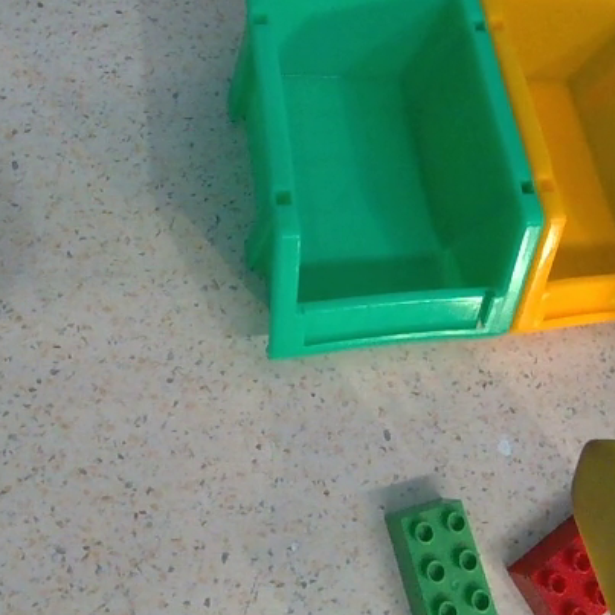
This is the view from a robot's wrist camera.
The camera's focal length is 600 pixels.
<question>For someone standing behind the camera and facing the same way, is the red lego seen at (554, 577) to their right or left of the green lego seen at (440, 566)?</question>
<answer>Right.</answer>
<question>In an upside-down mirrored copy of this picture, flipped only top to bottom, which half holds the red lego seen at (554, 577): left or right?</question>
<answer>Right.</answer>
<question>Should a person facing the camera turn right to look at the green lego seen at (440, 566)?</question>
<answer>No.</answer>
